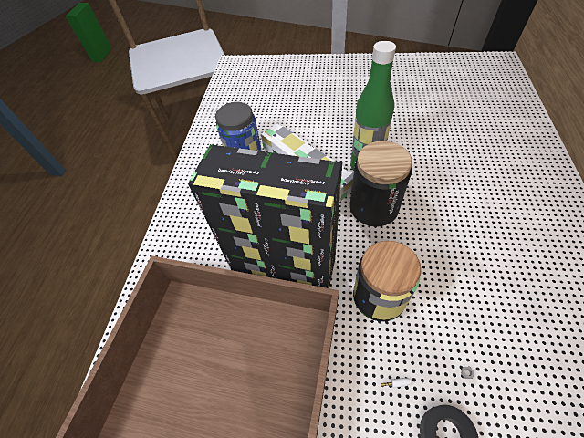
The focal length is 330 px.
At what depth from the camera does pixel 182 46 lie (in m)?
1.638

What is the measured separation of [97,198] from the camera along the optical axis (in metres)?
1.720

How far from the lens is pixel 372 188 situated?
1.574ft

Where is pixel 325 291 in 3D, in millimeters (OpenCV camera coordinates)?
(43, 94, 427)

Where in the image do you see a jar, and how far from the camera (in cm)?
(380, 182), 47.0 cm

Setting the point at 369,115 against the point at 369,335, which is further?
the point at 369,115

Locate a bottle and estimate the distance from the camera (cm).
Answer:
(375,101), 50.2 cm

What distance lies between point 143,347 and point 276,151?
40.9 centimetres

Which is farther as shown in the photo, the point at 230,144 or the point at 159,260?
the point at 230,144

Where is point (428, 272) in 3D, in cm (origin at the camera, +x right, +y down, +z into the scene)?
(21.0, 8.2, 50.7)

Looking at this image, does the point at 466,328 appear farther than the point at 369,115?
No

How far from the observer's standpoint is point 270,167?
352 mm

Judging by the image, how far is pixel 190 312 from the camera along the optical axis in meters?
0.494

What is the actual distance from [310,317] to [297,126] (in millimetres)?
424

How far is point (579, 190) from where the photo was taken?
0.573 metres

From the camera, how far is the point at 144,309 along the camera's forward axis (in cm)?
46.8

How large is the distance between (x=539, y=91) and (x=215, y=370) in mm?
851

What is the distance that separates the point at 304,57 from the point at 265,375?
78.3 centimetres

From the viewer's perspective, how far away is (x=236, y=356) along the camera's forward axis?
45.4 centimetres
